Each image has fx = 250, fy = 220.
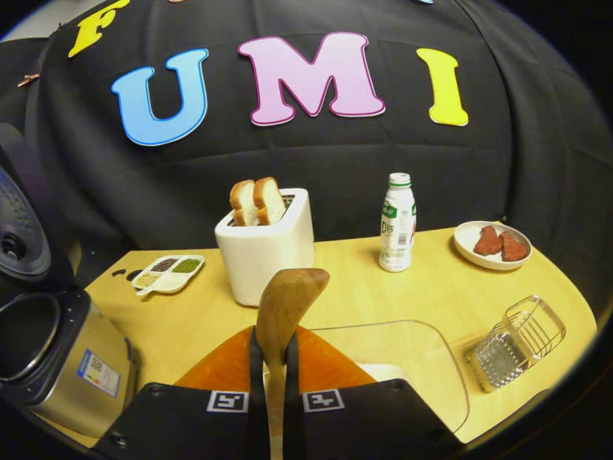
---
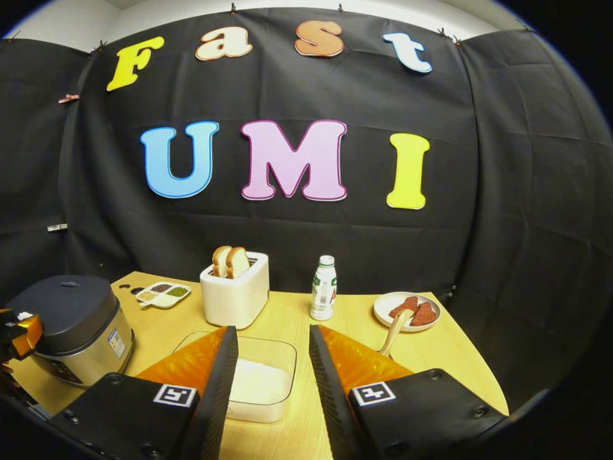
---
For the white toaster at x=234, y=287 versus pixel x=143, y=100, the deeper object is pixel x=143, y=100.
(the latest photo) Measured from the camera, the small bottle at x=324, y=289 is 60.6 centimeters away.
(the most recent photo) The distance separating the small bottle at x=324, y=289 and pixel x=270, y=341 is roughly 20.4 centimeters.
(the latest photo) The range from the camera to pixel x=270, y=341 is 52.4 centimeters.
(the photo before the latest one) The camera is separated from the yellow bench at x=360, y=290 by 41.7 centimeters.
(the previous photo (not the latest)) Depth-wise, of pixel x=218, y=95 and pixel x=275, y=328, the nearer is pixel x=275, y=328.
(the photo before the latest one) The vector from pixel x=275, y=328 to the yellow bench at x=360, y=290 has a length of 34.2 centimeters.
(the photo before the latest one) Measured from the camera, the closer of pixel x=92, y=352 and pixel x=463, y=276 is pixel x=92, y=352.
